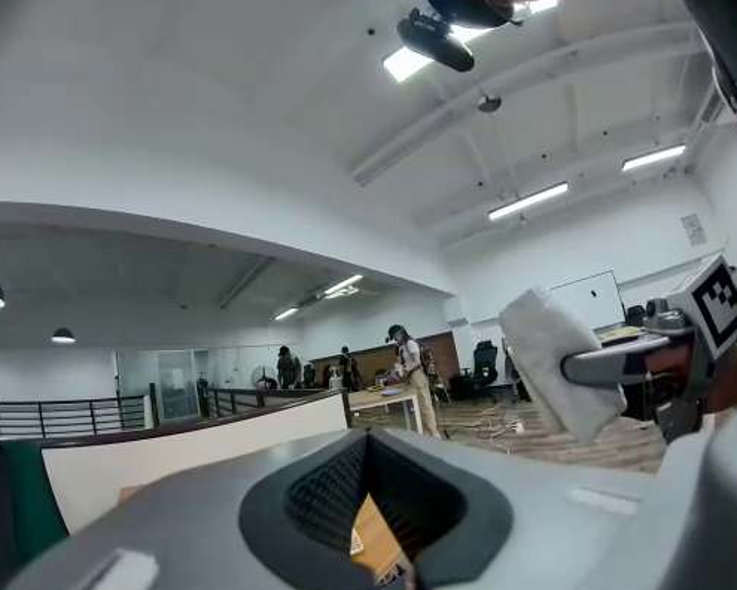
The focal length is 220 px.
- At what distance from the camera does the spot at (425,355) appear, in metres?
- Approximately 2.59 meters.
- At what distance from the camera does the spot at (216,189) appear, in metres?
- 1.37 meters.
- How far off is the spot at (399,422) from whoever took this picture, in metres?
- 3.53 meters or so.
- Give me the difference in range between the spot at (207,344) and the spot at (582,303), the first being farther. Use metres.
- The spot at (207,344) is farther by 2.10 meters.
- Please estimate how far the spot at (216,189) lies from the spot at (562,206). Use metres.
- About 5.33 meters apart.
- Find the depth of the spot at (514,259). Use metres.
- 4.06 meters.
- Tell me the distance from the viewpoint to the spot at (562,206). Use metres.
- The depth is 3.47 meters.
